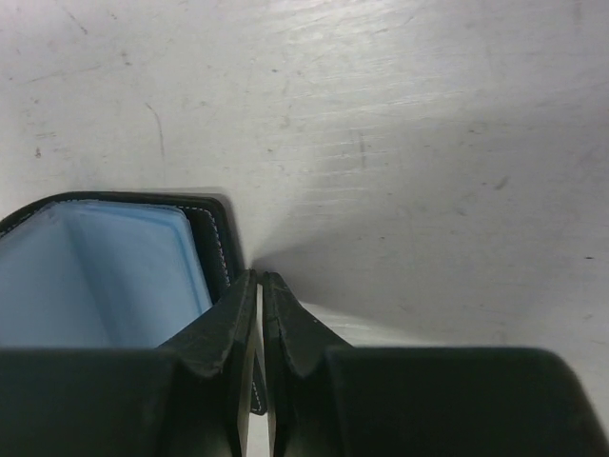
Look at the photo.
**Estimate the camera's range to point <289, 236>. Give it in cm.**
13.8 centimeters

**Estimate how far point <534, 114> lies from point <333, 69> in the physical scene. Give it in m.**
0.049 meters

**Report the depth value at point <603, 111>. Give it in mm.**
95 millimeters

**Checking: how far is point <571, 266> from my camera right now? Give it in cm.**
11.3 centimeters

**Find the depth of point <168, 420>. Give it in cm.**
3.0 centimeters

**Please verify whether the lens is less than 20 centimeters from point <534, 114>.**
Yes

